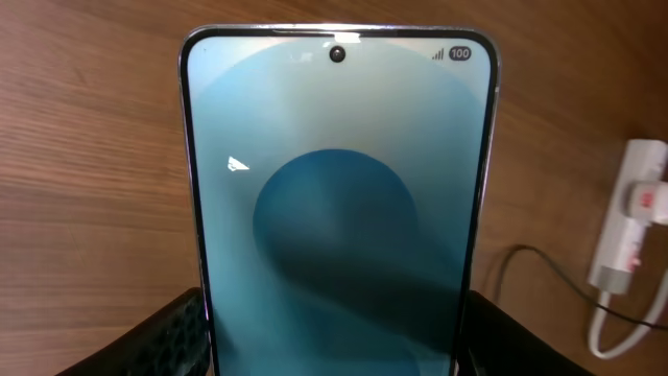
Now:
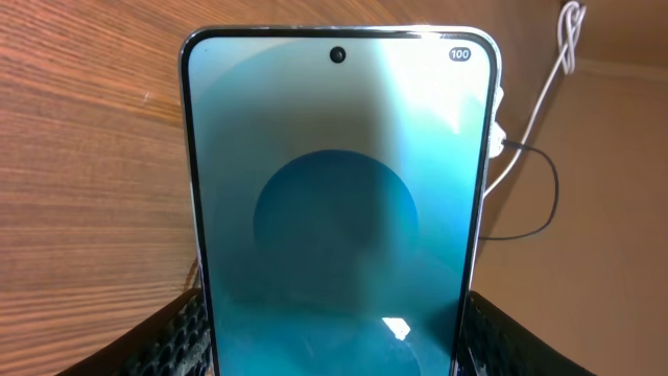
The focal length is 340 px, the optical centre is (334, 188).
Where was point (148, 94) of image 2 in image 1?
hidden
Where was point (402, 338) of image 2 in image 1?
moved
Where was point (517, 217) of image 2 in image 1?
out of view
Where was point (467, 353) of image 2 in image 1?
on the gripper
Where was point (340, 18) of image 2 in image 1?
hidden
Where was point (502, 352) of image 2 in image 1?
on the gripper
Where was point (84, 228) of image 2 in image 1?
hidden
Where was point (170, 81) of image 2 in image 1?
hidden
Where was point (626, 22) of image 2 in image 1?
out of view
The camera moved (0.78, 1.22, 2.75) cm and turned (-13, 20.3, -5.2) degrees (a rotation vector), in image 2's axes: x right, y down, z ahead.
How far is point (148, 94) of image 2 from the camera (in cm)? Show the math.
Match in image 1: hidden, so can't triangulate
Depth ≈ 20.7 cm
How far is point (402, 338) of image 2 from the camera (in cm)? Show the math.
Match in image 1: it moved, so can't triangulate
Depth ≈ 9.2 cm
